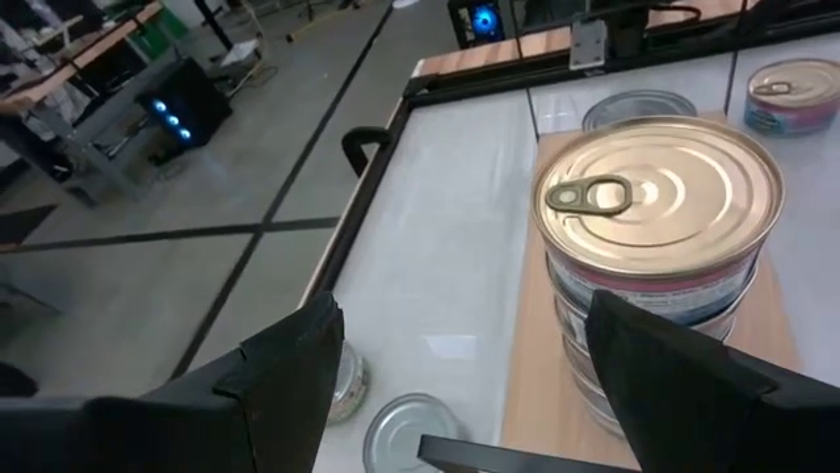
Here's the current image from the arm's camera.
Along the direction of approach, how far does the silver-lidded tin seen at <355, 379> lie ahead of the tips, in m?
Roughly 0.264 m.
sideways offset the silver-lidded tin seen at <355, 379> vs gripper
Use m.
Estimate: 0.082 m to the left.
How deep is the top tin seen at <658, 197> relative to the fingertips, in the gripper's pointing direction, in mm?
62 mm.
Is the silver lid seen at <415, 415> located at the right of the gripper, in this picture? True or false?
False
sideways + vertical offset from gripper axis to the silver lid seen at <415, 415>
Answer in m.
It's 0.019 m to the left and 0.225 m down.
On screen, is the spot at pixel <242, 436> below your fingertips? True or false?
True.
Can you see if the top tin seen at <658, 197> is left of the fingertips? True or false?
False
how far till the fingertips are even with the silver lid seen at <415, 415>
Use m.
0.212 m forward.
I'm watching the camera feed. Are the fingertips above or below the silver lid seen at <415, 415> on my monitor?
The fingertips appear above the silver lid seen at <415, 415> in the picture.
